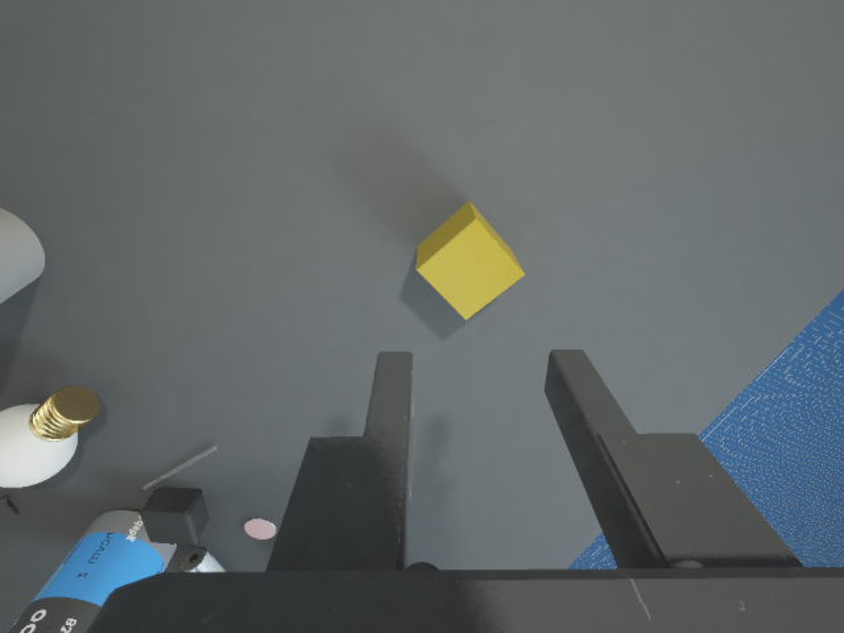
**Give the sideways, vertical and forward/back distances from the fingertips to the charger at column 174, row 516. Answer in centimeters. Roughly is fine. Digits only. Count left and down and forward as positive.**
[20, 19, 10]

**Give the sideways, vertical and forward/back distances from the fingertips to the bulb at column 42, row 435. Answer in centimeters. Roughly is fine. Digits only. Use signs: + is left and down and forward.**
[24, 11, 9]

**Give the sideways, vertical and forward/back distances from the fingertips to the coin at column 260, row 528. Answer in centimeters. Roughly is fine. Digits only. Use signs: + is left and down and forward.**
[15, 24, 12]

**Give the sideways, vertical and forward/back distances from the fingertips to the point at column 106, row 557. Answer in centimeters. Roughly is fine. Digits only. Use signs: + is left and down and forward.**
[24, 21, 8]

